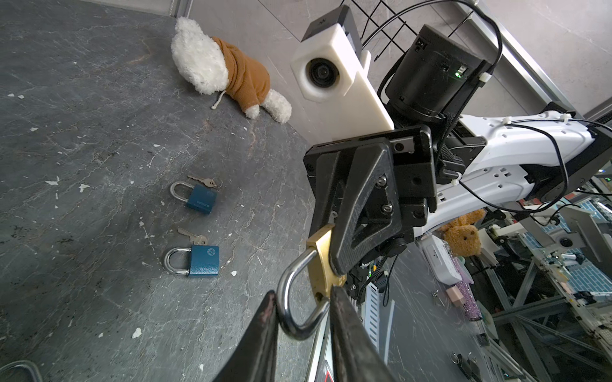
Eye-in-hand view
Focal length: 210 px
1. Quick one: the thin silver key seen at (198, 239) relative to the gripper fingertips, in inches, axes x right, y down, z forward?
(-5.8, 1.0, 7.9)
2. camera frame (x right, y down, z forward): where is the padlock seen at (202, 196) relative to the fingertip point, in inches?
(-6.1, -1.1, 9.0)
